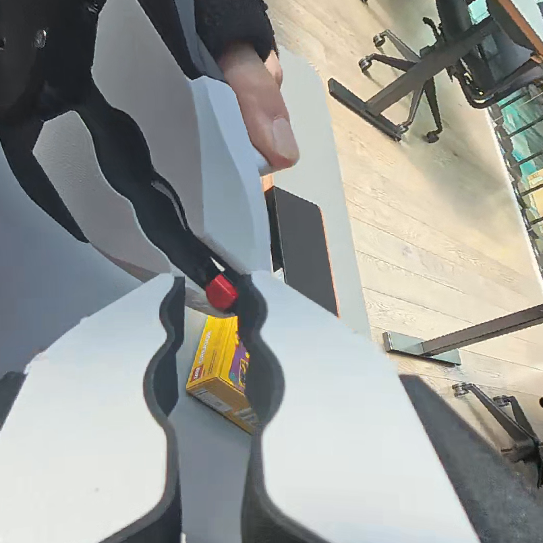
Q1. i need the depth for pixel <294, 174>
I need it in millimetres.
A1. Around 753 millimetres.

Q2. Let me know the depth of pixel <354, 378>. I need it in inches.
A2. Roughly 3.7 inches.

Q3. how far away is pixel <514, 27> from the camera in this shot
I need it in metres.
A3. Looks like 2.425 metres.

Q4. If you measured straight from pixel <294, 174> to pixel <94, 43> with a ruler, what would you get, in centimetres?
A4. Best guess: 58.8 centimetres.

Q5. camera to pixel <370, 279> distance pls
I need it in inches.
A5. It's about 89.2 inches away.

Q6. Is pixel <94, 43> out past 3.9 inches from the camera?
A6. yes

